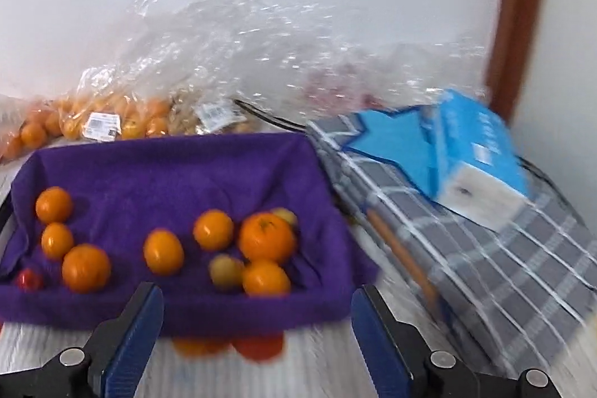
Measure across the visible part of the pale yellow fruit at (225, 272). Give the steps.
True span ≈ 2.6 cm
Edge pixels: (208, 268), (241, 276)
Span in pixels = √((241 - 208)² + (276 - 268)²) = 34 px
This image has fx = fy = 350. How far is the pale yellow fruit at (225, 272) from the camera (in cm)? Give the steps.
Depth = focal length × true span / span in pixels = 350 × 2.6 / 34 = 26.8 cm
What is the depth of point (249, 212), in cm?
32.3
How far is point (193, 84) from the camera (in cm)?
44.3
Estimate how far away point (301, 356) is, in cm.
23.0
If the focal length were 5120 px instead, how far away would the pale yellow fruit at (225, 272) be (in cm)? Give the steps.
Depth = focal length × true span / span in pixels = 5120 × 2.6 / 34 = 391.5 cm
